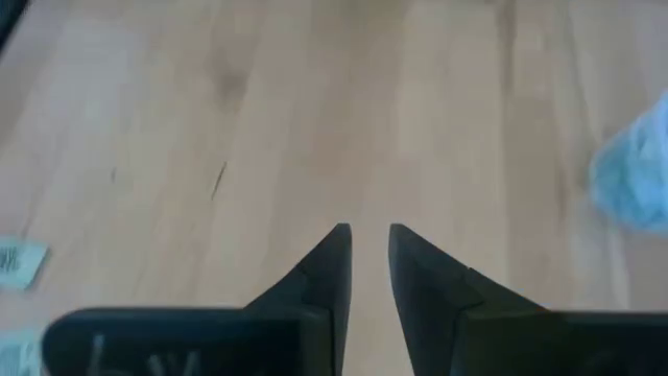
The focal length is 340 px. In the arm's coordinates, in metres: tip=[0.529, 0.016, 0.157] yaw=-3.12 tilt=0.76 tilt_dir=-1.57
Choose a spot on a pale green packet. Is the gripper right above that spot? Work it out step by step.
Pale green packet: at (22, 254)
Where the gripper would land: (342, 293)
Gap right in the picture ≈ -0.247 m
Gap up in the picture ≈ 0.025 m
Picture right, in the arm's axes = (cos(yaw), sin(yaw)) = (cos(-3.12), sin(-3.12)) = (-1.000, -0.022)
Picture up, in the arm's axes = (-sin(yaw), cos(yaw)) = (0.022, -1.000)
Move = gap right · picture right + gap up · picture up = -0.247 · (-1.000, -0.022) + 0.025 · (0.022, -1.000) = (0.248, -0.020) m
Target = tip + move = (0.529, 0.016) + (0.248, -0.020) = (0.777, -0.004) m
Distance to move = √(0.248² + (-0.020)²) = 0.249 m
Lined up (within 0.02 m)? 0.249 ≥ 0.02, so no
